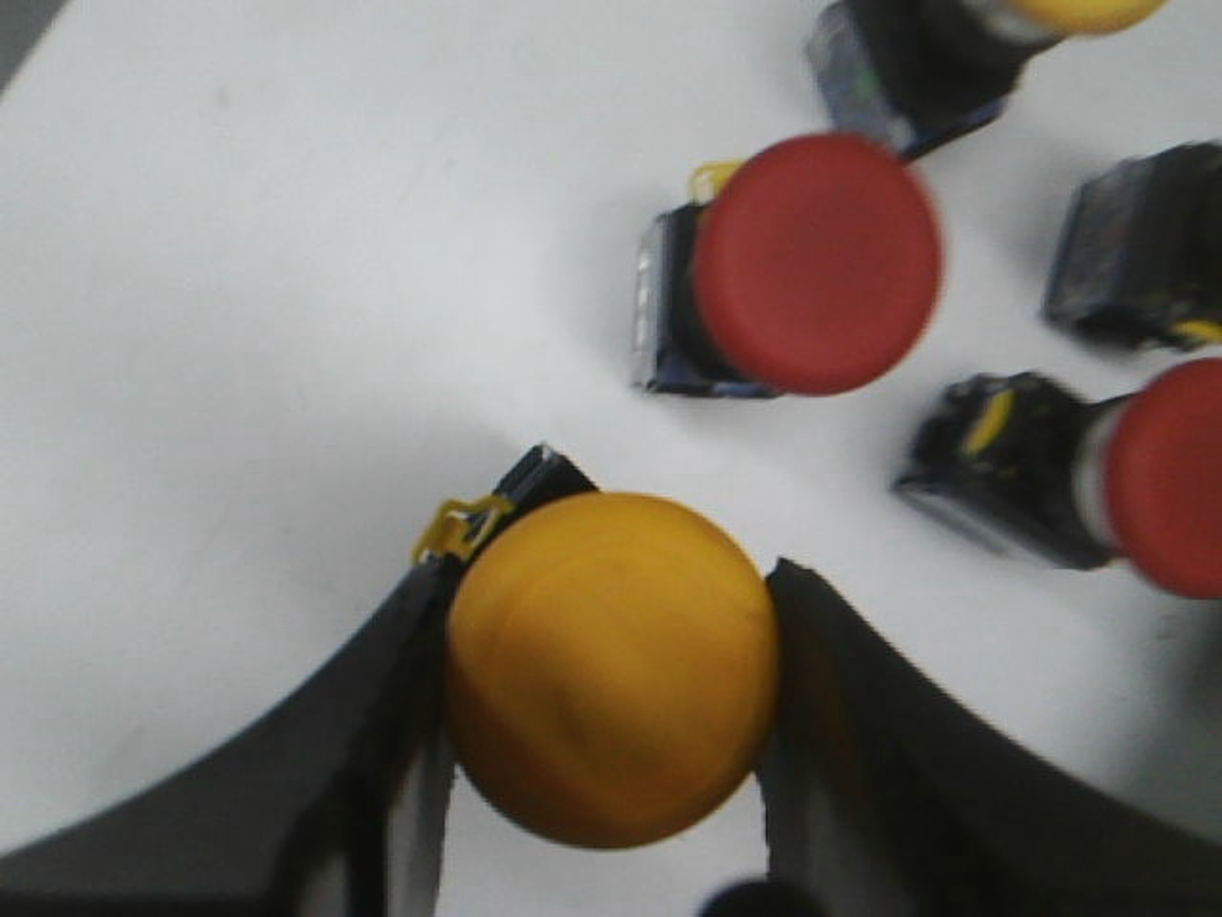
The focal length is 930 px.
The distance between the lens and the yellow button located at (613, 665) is 4.2 in.
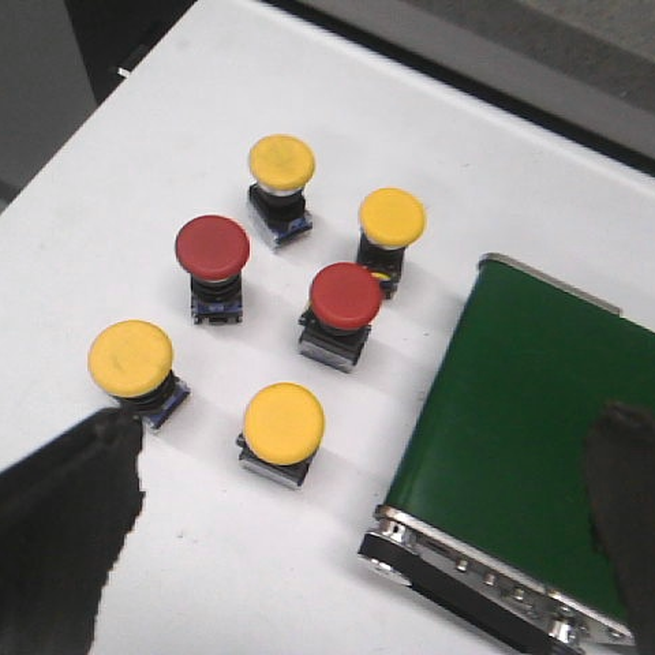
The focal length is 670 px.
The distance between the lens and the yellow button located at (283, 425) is 12.3 in.
